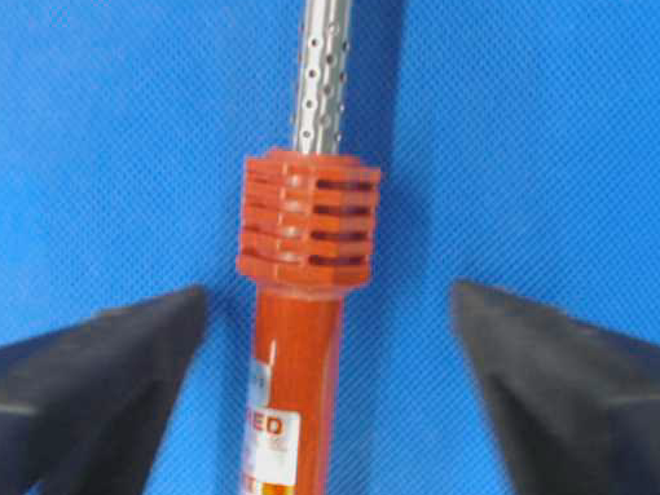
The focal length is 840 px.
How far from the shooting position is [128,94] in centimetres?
15.0

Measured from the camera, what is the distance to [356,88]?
0.149m

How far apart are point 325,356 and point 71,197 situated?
0.056 metres

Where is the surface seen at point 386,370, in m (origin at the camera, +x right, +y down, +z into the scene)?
(0.010, 0.023, 0.155)

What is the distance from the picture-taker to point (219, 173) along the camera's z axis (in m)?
0.151

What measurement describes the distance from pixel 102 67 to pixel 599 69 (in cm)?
8.8

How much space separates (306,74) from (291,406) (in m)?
0.060

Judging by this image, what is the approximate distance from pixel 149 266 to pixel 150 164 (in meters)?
0.019

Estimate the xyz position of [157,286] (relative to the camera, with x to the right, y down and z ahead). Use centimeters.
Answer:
(-3.1, 0.7, 15.3)

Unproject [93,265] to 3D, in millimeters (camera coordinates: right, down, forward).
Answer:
(-43, 3, 153)

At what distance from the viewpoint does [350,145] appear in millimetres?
150

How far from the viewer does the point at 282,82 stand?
5.87 inches

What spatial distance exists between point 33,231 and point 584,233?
0.327 ft

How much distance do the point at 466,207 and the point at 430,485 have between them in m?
0.053

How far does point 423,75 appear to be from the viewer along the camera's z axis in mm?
149

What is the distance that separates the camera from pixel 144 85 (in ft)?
0.492

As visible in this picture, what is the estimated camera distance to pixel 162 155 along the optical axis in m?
0.151

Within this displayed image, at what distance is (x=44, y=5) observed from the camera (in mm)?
149
